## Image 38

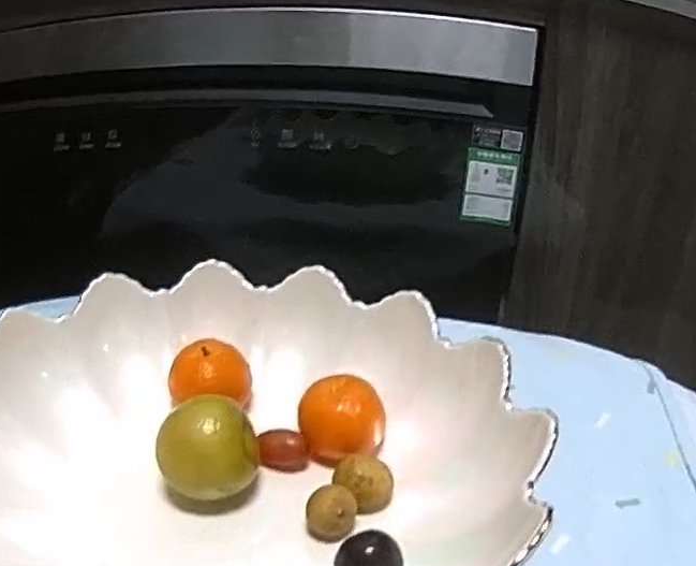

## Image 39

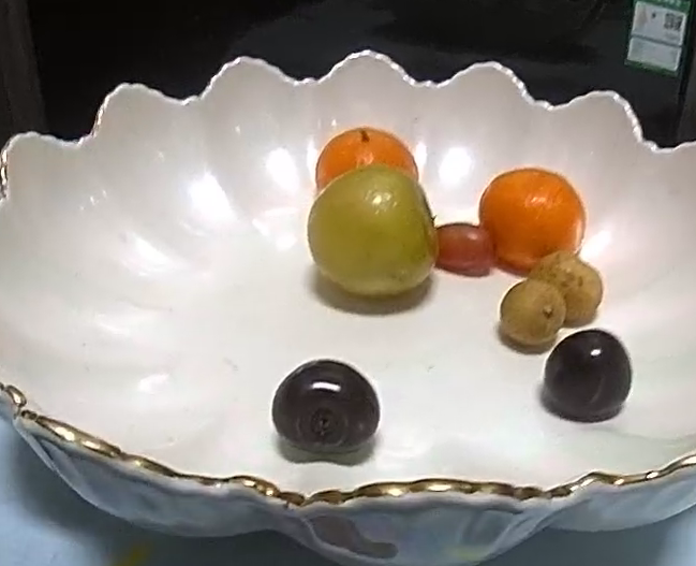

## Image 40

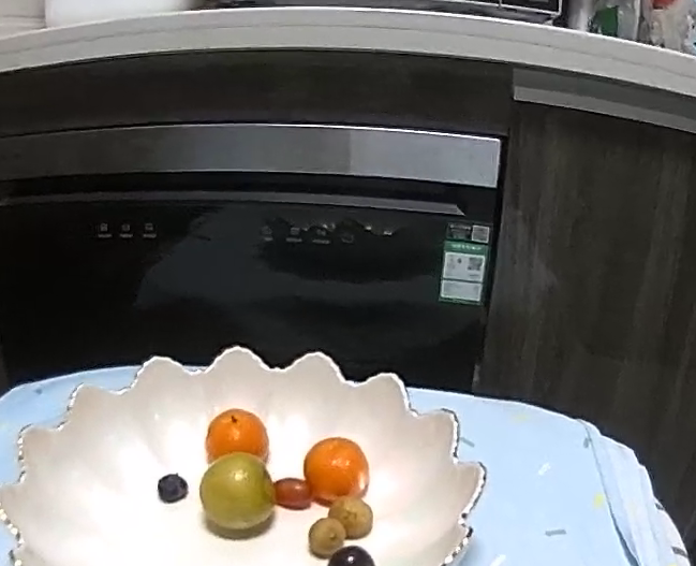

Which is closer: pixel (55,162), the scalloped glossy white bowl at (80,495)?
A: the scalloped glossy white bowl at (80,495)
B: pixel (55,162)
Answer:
A
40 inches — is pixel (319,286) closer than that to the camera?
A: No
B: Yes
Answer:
B
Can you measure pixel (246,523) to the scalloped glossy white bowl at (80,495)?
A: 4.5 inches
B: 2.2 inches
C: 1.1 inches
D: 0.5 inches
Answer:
A
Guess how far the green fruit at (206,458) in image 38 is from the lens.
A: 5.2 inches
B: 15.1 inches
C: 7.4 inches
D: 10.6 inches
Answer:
D
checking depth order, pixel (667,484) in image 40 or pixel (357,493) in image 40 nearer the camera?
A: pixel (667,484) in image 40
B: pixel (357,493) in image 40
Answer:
B
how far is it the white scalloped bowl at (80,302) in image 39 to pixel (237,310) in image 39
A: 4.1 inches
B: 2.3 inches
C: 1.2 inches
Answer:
B
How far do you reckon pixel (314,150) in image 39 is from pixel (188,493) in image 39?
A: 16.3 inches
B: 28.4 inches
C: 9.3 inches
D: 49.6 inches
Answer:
C
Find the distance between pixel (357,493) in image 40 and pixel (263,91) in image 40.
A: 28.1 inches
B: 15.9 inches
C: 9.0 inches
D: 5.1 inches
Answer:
B
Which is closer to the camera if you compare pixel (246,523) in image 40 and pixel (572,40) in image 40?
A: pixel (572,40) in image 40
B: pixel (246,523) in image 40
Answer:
B
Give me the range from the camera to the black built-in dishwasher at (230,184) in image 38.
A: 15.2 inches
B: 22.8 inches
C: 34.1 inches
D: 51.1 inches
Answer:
B
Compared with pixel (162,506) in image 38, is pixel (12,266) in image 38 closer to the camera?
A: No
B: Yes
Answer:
A
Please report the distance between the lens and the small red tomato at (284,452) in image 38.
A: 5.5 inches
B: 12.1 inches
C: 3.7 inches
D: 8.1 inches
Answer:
B
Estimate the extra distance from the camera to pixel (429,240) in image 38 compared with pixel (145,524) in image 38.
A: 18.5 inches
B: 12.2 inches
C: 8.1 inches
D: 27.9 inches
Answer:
B
